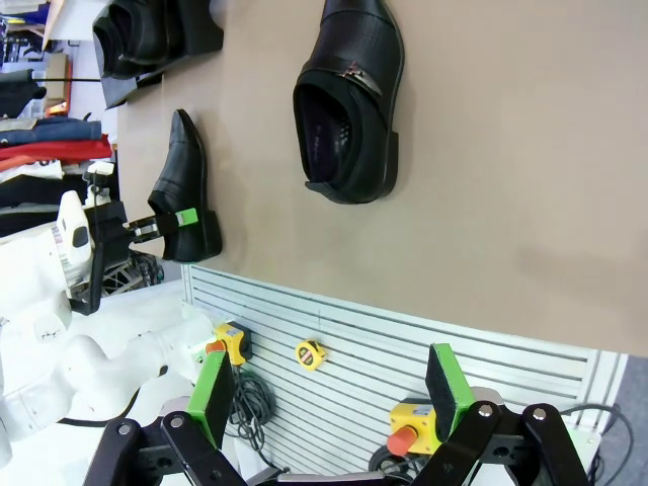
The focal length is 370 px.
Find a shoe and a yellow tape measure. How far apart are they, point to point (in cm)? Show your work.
Shoe: pixel (345, 91), depth: about 31.4 cm
Yellow tape measure: pixel (309, 353), depth: about 70.2 cm
Offset in the image plane: about 35.2 cm
Depth offset = 70.2 - 31.4 = 38.8 cm
Straight-line distance = sqrt(offset in the image plane^2 + depth offset^2) = sqrt(35.2^2 + 38.8^2) = 52.4 cm
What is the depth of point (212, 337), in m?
0.906
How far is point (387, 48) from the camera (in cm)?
32.9
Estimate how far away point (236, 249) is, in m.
0.596
